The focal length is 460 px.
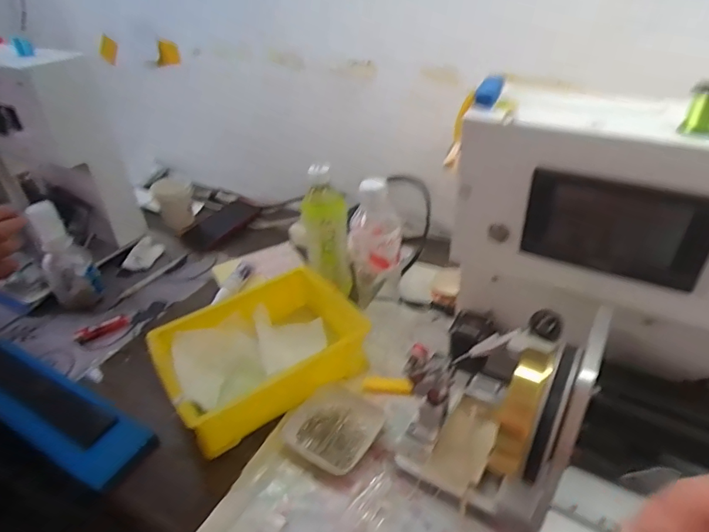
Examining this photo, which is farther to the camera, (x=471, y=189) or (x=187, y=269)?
(x=187, y=269)

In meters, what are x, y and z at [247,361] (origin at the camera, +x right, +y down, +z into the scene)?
(-0.160, 0.142, 0.689)

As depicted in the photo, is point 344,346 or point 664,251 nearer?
point 664,251

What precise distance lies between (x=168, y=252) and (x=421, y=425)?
1.815 ft

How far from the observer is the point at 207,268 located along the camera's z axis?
0.826 meters

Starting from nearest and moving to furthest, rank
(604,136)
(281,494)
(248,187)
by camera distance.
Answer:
(604,136)
(281,494)
(248,187)

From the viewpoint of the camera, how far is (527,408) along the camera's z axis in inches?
13.50

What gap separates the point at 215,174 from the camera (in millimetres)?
1378

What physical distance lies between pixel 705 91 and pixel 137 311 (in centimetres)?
72.1

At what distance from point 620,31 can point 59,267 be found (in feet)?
2.651

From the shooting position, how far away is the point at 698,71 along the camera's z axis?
1.767 ft

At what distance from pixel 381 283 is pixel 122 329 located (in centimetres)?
39.7

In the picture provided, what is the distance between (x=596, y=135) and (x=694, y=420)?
262 millimetres

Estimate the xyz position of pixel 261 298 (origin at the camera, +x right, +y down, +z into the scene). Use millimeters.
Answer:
(-136, 48, 677)

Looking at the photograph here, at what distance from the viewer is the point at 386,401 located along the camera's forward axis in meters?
0.572

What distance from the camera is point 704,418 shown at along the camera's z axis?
1.311ft

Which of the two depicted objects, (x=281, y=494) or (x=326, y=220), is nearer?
(x=281, y=494)

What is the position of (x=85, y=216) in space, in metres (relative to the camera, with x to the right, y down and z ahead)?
(-0.476, -0.087, 0.819)

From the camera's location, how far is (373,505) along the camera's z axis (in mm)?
474

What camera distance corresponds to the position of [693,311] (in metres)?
0.375

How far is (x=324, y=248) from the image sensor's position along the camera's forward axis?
677 millimetres

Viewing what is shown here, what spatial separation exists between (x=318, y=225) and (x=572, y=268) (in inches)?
13.69

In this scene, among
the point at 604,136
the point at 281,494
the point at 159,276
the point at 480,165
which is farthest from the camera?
the point at 159,276
